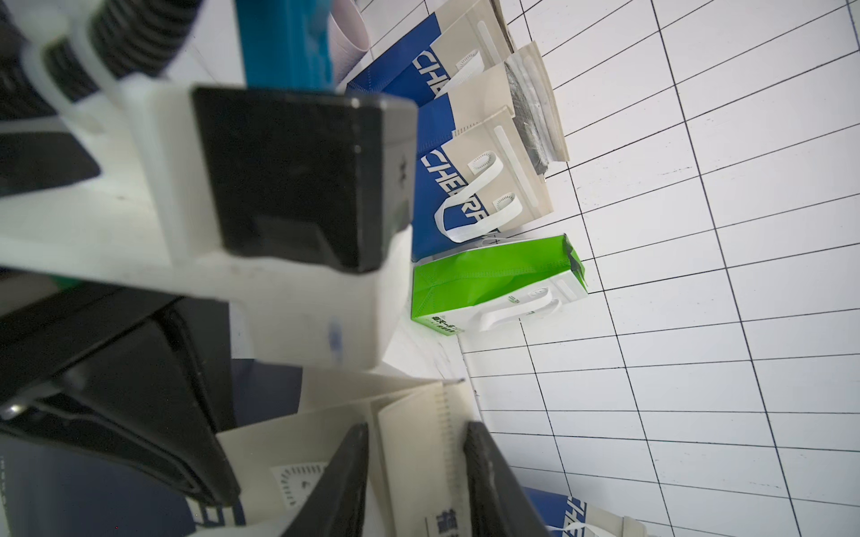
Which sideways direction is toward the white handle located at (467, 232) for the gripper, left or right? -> Right.
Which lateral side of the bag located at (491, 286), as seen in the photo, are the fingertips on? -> Left.
